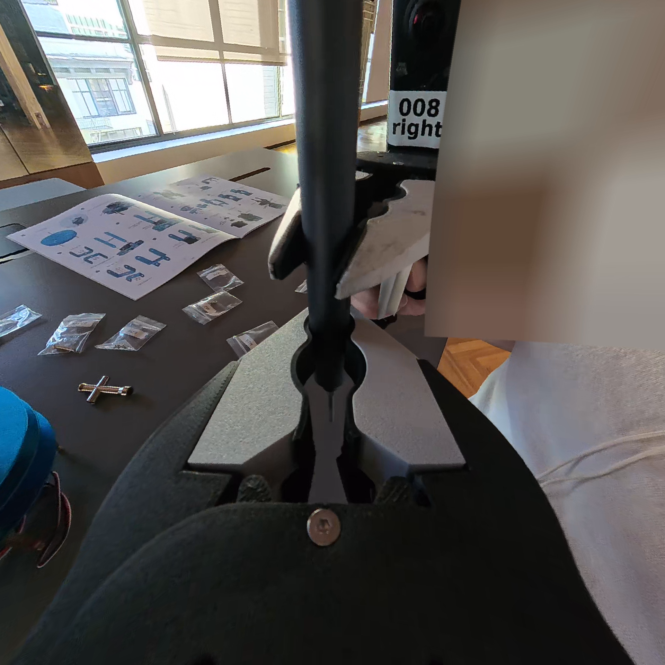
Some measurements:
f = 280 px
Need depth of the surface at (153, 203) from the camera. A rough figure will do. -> Roughly 55 cm.
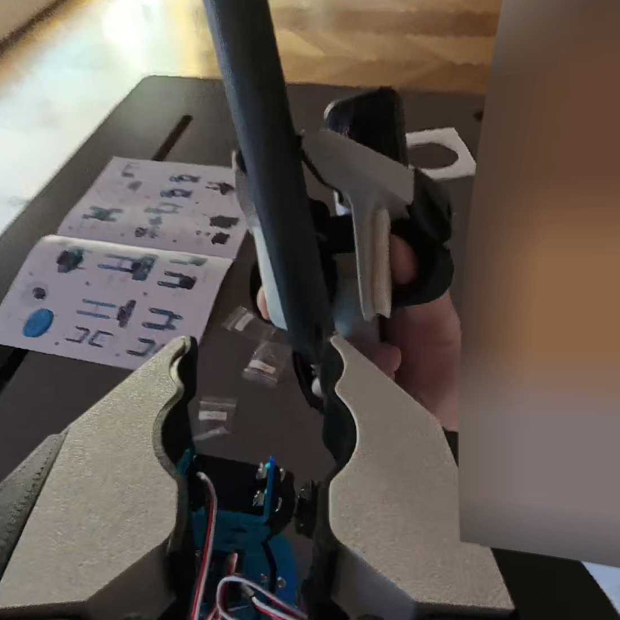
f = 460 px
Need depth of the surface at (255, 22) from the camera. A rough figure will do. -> Roughly 13 cm.
